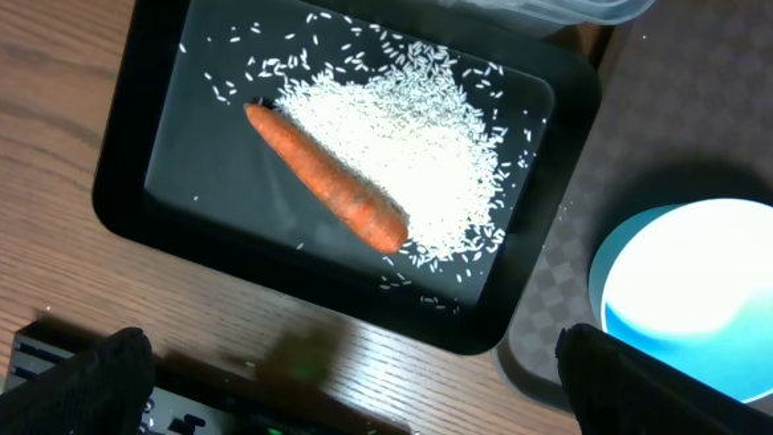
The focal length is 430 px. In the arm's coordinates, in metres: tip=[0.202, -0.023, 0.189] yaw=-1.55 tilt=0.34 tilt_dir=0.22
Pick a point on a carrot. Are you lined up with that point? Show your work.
Carrot: at (356, 203)
Going straight down, the gripper lands at: (369, 219)
Offset right in the picture ≈ -0.009 m
Offset up in the picture ≈ 0.009 m
Picture right, in the arm's axes = (cos(yaw), sin(yaw)) = (cos(-1.55), sin(-1.55)) = (0.021, -1.000)
Picture up, in the arm's axes = (-sin(yaw), cos(yaw)) = (1.000, 0.021)
Move = offset right × picture right + offset up × picture up = -0.009 × (0.021, -1.000) + 0.009 × (1.000, 0.021) = (0.009, 0.009) m
Goal = tip + move = (0.202, -0.023) + (0.009, 0.009) = (0.211, -0.014) m
Distance to move = √(0.009² + 0.009²) = 0.013 m
Lined up (within 0.02 m)? 0.013 < 0.02, so yes
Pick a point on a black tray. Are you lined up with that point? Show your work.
Black tray: at (214, 162)
Going straight down, the gripper lands at: (369, 219)
Offset right in the picture ≈ -0.108 m
Offset up in the picture ≈ 0.031 m
Picture right, in the arm's axes = (cos(yaw), sin(yaw)) = (cos(-1.55), sin(-1.55)) = (0.021, -1.000)
Picture up, in the arm's axes = (-sin(yaw), cos(yaw)) = (1.000, 0.021)
Move = offset right × picture right + offset up × picture up = -0.108 × (0.021, -1.000) + 0.031 × (1.000, 0.021) = (0.029, 0.109) m
Goal = tip + move = (0.202, -0.023) + (0.029, 0.109) = (0.231, 0.086) m
Distance to move = √(0.029² + 0.109²) = 0.113 m
Lined up (within 0.02 m)? 0.113 ≥ 0.02, so no
